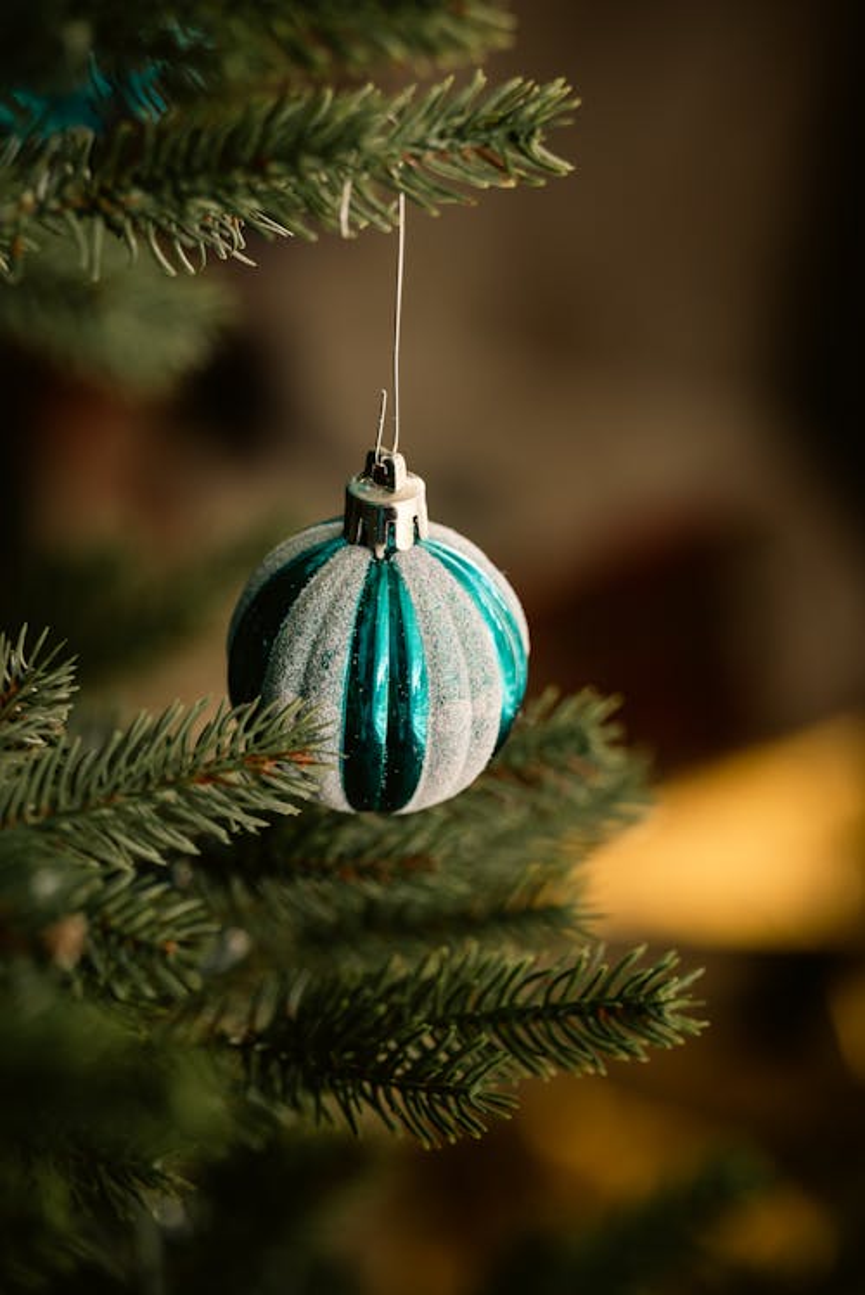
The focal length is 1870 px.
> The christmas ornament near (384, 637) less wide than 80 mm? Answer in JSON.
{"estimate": true}
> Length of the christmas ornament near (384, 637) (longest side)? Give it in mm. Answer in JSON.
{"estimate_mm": 122}
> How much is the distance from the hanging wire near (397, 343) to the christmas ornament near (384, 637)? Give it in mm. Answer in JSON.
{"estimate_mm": 62}
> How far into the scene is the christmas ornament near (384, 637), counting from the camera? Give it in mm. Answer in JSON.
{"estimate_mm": 366}
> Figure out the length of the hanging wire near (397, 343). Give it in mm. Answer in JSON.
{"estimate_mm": 53}
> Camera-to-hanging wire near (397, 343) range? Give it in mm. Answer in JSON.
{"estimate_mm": 382}
